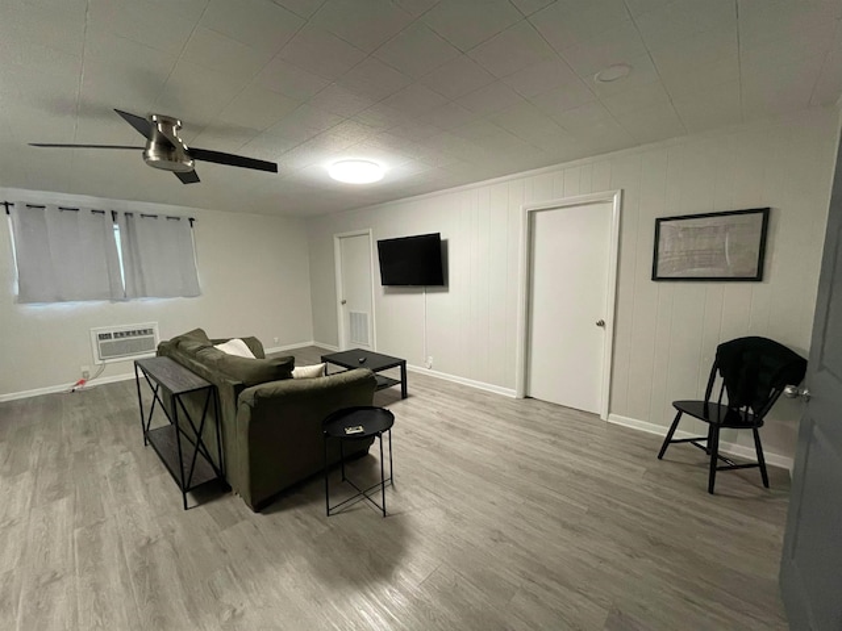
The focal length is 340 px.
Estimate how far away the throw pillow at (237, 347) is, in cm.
315.8
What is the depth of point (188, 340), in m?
2.82
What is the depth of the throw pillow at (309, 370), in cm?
249.2
